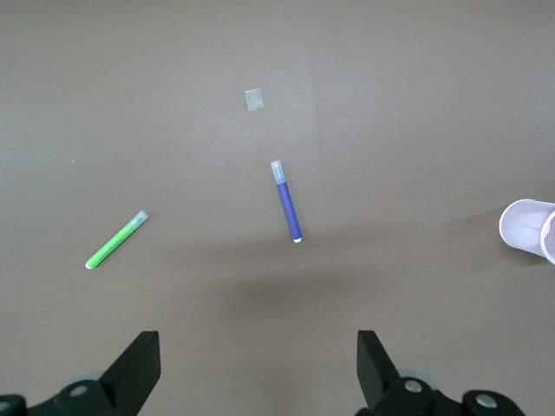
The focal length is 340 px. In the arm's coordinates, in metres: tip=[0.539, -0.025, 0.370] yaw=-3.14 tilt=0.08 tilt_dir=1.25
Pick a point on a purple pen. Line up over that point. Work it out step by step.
Purple pen: at (288, 201)
Where the gripper would land: (279, 213)
Error right in the image ≈ 0.015 m
Error up in the image ≈ 0.020 m
Image right, in the arm's axes = (cos(yaw), sin(yaw)) = (cos(-3.14), sin(-3.14)) = (-1.000, -0.002)
Image up, in the arm's axes = (-sin(yaw), cos(yaw)) = (0.002, -1.000)
Move = error right × image right + error up × image up = 0.015 × (-1.000, -0.002) + 0.020 × (0.002, -1.000) = (-0.015, -0.020) m
Goal = tip + move = (0.539, -0.025) + (-0.015, -0.020) = (0.524, -0.045) m
Distance to move = √((-0.015)² + (-0.020)²) = 0.025 m
Lined up to begin with (within 0.02 m)? 0.025 ≥ 0.02, so no
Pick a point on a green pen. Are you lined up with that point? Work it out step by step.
Green pen: at (116, 239)
Where the gripper would land: (279, 213)
Error right in the image ≈ -0.261 m
Error up in the image ≈ -0.038 m
Image right, in the arm's axes = (cos(yaw), sin(yaw)) = (cos(-3.14), sin(-3.14)) = (-1.000, -0.002)
Image up, in the arm's axes = (-sin(yaw), cos(yaw)) = (0.002, -1.000)
Move = error right × image right + error up × image up = -0.261 × (-1.000, -0.002) + (-0.038) × (0.002, -1.000) = (0.261, 0.039) m
Goal = tip + move = (0.539, -0.025) + (0.261, 0.039) = (0.800, 0.014) m
Distance to move = √(0.261² + 0.039²) = 0.264 m
Lined up (within 0.02 m)? 0.264 ≥ 0.02, so no
